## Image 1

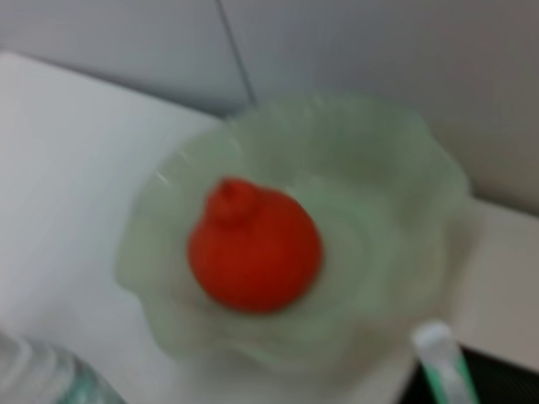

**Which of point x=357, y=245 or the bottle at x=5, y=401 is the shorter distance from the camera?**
It looks like the bottle at x=5, y=401 is nearer.

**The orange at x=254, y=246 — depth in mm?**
It's about 389 mm away.

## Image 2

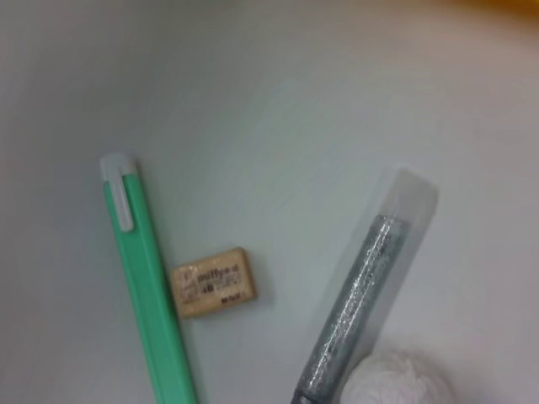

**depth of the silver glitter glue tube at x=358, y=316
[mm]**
It's about 206 mm away.

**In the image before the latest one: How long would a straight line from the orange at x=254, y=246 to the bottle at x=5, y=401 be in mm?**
The distance is about 167 mm.

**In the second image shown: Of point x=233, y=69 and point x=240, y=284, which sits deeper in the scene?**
Probably point x=233, y=69.

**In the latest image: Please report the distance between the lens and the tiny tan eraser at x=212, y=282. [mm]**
It's about 205 mm away.

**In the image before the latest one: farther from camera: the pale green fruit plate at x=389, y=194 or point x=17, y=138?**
Point x=17, y=138 is the more distant one.

